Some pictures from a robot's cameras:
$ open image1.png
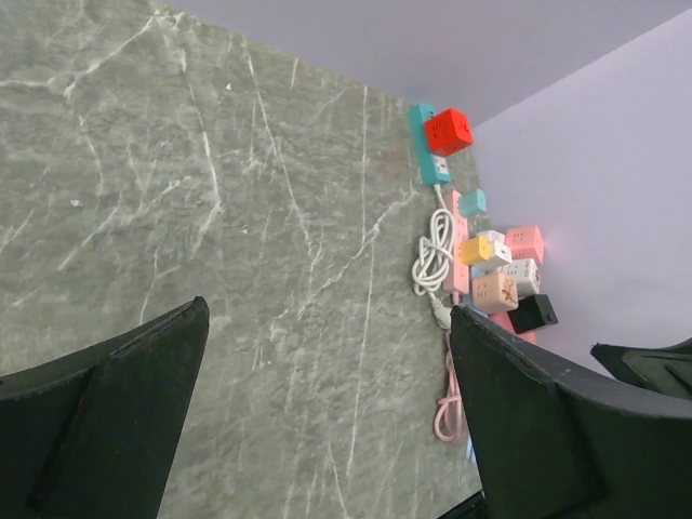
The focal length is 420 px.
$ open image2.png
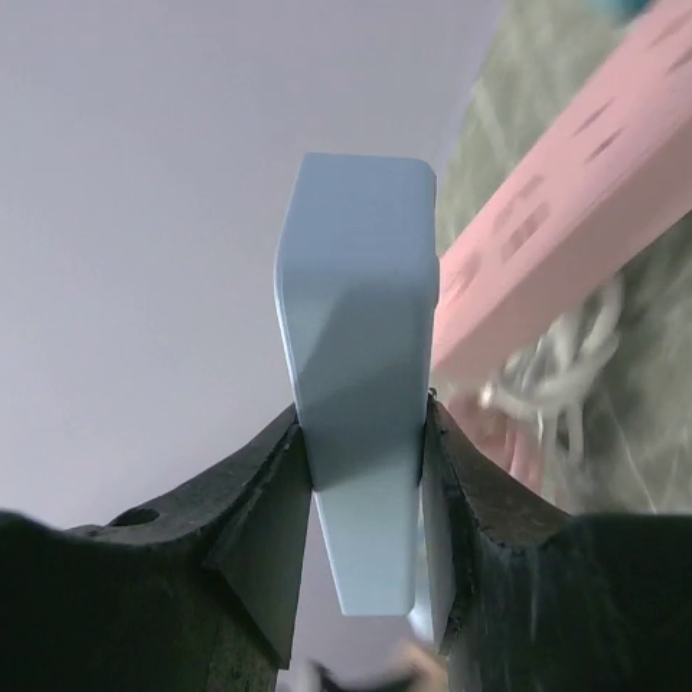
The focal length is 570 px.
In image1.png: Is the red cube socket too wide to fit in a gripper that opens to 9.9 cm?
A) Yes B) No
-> B
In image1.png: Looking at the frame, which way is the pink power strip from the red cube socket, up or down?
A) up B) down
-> B
